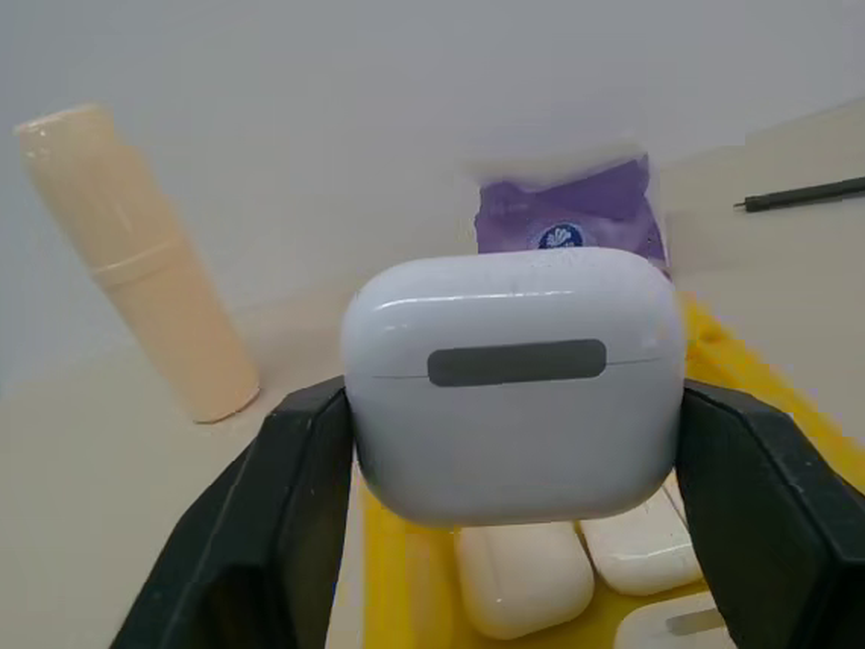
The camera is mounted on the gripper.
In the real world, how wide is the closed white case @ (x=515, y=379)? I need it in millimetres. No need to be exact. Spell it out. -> forty-nine millimetres
